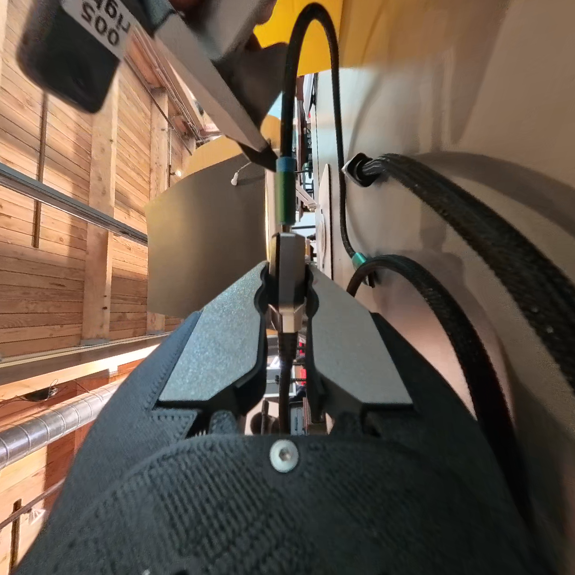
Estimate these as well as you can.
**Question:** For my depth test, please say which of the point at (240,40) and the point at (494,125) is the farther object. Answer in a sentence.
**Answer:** Of the point at (240,40) and the point at (494,125), the camera is farther from the point at (240,40).

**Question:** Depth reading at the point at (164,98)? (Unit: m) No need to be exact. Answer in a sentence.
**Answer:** The camera is separated from the point at (164,98) by 4.55 metres.

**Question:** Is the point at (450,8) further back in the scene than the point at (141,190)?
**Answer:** No

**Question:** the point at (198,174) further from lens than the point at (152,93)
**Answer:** No

